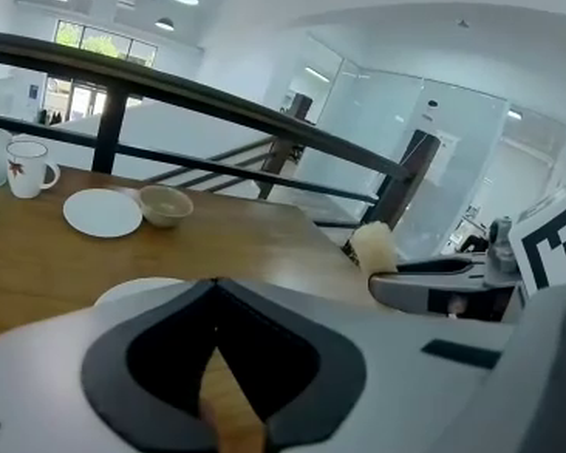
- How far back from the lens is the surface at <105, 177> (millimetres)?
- The z-distance from the camera to the surface at <105, 177> is 448 mm.
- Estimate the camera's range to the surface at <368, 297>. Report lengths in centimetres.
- Seen from the camera, the surface at <368, 297> lies at a depth of 58.8 cm.
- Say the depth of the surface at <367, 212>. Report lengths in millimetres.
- The distance between the lens and the surface at <367, 212> is 1505 mm.
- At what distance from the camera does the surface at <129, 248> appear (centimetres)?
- The surface at <129, 248> is at a depth of 34.2 cm.
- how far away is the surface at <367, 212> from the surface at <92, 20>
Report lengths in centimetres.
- The real-world distance between the surface at <92, 20> and the surface at <367, 212> is approximately 587.2 cm.
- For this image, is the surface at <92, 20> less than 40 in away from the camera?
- no
